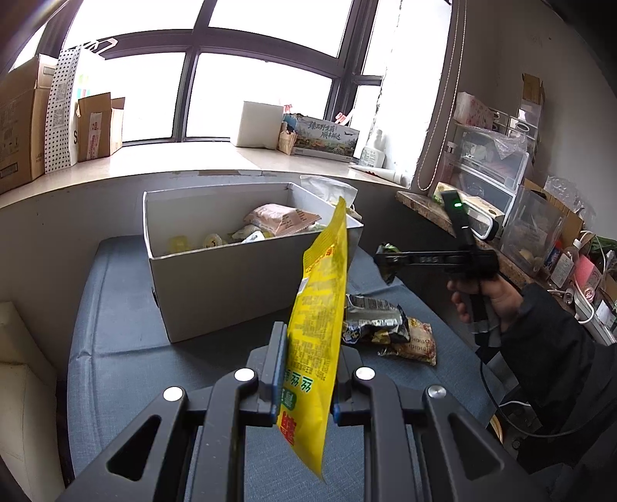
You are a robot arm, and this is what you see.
Could you check if the tall yellow snack bag @ x=322, y=309 is closer to the camera than 20 cm? Yes or no?
yes
Could you check if the blue table @ x=116, y=328 is closer to the camera than 46 cm? Yes or no?
yes
Could you check if the box @ x=231, y=286 is closer to the camera than 11 cm? Yes or no?
no
Could you check if the cluttered side shelf @ x=501, y=216 is closer to the camera than 90 cm? Yes or no?
yes
Could you check if the windowsill @ x=154, y=162 is closer to the camera than 23 cm? Yes or no?
no
